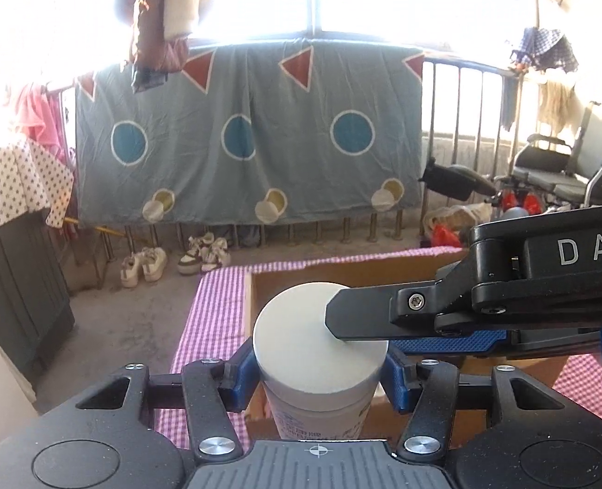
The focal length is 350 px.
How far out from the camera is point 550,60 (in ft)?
3.468

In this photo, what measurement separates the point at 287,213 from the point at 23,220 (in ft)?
3.755

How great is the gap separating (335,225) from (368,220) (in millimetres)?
169

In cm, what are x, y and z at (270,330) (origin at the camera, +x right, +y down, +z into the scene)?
(-1.0, 2.9, 11.6)

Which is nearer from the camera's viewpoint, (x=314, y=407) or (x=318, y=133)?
(x=314, y=407)

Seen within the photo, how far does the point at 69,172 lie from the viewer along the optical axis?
3.569ft

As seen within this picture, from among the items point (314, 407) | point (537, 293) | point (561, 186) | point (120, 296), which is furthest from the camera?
point (120, 296)

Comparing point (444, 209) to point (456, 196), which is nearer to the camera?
point (456, 196)

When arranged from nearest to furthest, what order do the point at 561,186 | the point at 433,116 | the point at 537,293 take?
the point at 537,293
the point at 561,186
the point at 433,116

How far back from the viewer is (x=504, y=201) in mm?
1410

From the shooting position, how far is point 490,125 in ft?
5.097

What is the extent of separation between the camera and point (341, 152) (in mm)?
1535

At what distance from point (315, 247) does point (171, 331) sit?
0.827 m

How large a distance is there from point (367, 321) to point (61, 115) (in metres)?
1.839

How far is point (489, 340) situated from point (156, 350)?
3.714ft

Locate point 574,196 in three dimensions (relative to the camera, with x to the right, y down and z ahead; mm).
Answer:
(963, -189, 938)

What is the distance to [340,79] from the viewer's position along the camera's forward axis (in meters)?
1.397

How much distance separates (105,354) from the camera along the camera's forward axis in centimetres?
102.2

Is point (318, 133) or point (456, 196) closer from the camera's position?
point (456, 196)

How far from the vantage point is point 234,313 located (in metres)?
0.500

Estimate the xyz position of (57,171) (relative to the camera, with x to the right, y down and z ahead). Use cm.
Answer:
(-88.2, -27.6, 101.0)

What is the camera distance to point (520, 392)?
0.248 feet

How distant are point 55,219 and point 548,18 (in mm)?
2717
